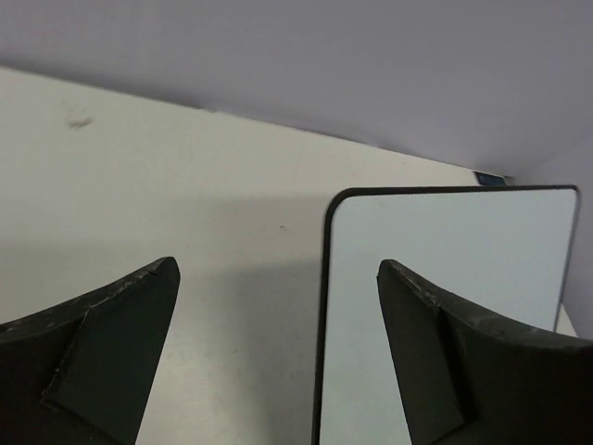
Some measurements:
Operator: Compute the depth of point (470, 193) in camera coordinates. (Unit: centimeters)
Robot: It's about 34.5 cm away.
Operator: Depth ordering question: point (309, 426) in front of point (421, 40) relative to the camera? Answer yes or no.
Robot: yes
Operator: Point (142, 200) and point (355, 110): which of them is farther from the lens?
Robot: Farther: point (355, 110)
